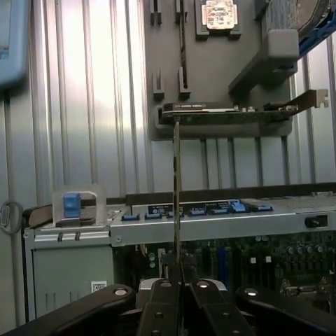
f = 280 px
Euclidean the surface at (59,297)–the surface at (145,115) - 0.259 m
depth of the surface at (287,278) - 0.379 m
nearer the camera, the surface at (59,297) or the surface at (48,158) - the surface at (59,297)
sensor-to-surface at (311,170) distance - 0.407 m
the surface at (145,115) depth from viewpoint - 0.397 m
